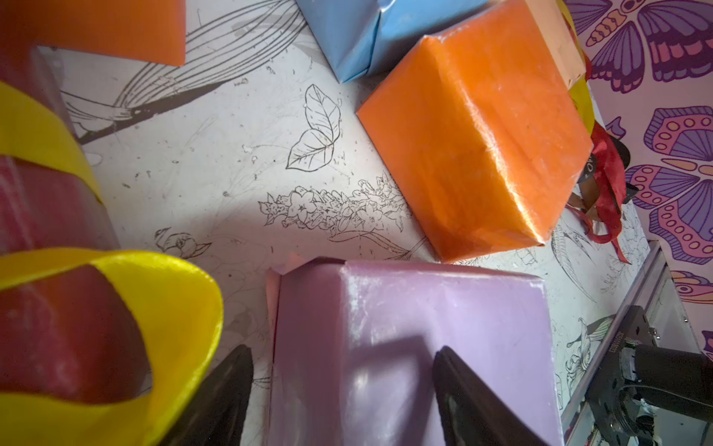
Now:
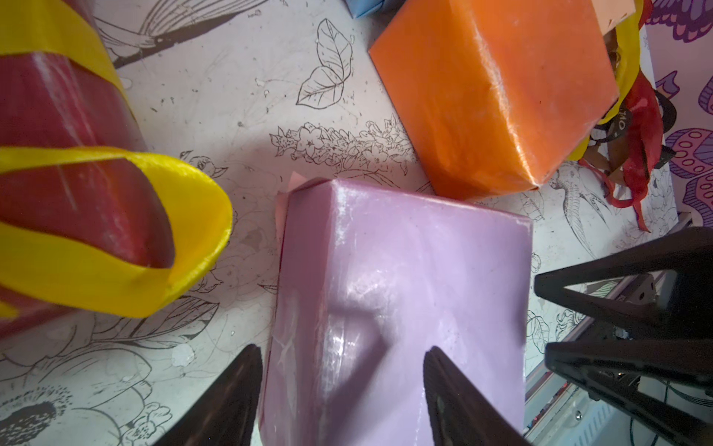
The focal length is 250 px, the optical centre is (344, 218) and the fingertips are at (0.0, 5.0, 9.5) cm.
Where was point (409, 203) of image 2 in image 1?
[425, 282]
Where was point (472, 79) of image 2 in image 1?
[467, 141]
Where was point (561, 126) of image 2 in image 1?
[553, 181]
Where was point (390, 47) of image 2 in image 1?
[379, 109]
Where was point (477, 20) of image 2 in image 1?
[467, 88]
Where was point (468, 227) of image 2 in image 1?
[486, 299]
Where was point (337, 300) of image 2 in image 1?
[355, 421]
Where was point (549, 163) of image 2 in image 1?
[550, 219]
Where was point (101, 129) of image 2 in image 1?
[48, 238]
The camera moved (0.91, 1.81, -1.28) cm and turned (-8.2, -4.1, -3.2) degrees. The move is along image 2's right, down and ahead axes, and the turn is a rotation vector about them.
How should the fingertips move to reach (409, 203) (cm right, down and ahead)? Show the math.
Match in image 1: (425, 282)
Lens distortion: small
Without the rotation = (425, 282) rotated by (8.2, 4.1, 3.2) degrees = (440, 251)
Shift in y = 251 - 203 = 48 px
Pixels from centre = 251 - 218 = 33 px
Depth = (focal length · move down - pixels from centre · move ahead) / shift = (250 · 1.81 - 33 · (-1.28)) / 48 = (452.5 - (-42.24)) / 48 = 494.74 / 48 = 10.3 cm
Right of the camera = (x - centre x) · depth / focal length = (409 - 344) · 10.3 / 250 = 2.7 cm
Down from the camera = (y - centre y) · depth / focal length = (203 - 218) · 10.3 / 250 = -0.6 cm
Offset = (right, down, depth) - fingertips = (2.7, -0.6, 10.3) - (0.0, 5.0, 9.5) = (2.7, -5.6, 0.8) cm
Would closing now pinch that exact spot? no
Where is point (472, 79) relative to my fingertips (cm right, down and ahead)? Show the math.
Match in image 1: (467, 141)
Lens distortion: small
Without the rotation = (467, 141) rotated by (8.2, 4.1, 3.2) degrees = (504, 104)
Shift in x = 504 - 472 = 32 px
Pixels from centre = 504 - 344 = 160 px
Depth = (focal length · move right - pixels from centre · move ahead) / shift = (250 · 0.91 - 160 · (-1.28)) / 32 = (227.5 - (-204.8)) / 32 = 432.3 / 32 = 13.5 cm
Right of the camera ≈ 7.0 cm
Down from the camera ≈ -7.1 cm
Offset = (right, down, depth) - fingertips = (7.0, -7.1, 13.5) - (0.0, 5.0, 9.5) = (7.0, -12.1, 4.0) cm
Would closing now pinch that exact spot? no
